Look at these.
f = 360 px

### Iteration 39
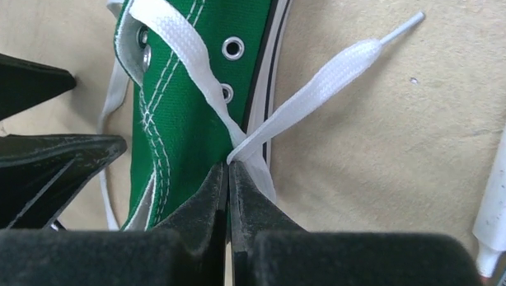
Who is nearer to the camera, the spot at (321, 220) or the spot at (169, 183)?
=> Pretty sure it's the spot at (169, 183).
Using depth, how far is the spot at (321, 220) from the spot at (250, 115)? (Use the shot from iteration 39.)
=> It comes to 6.1 cm.
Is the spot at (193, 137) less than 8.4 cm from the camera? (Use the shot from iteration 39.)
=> No.

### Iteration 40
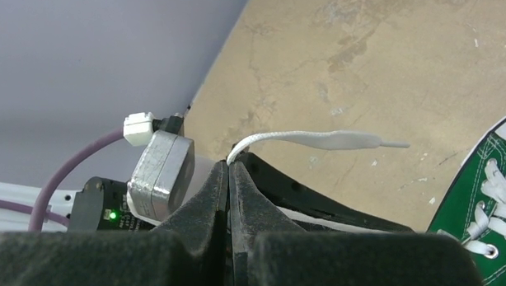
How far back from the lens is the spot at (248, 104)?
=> The spot at (248, 104) sits about 58.5 cm away.
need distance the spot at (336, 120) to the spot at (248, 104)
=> My estimate is 17.9 cm.
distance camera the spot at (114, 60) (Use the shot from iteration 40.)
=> 66.4 cm from the camera.
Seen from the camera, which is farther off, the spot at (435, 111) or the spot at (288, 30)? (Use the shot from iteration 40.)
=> The spot at (288, 30).
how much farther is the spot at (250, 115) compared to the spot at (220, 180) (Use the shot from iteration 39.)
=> It's 3.2 cm farther away.
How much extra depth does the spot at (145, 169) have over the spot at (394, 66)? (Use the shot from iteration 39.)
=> By about 2.9 cm.
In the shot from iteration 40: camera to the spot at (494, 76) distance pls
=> Approximately 32.9 cm.
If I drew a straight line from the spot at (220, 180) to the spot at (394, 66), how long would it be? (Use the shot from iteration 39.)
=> My estimate is 7.9 cm.
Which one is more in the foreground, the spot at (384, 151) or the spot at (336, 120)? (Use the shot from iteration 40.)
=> That would be the spot at (384, 151).
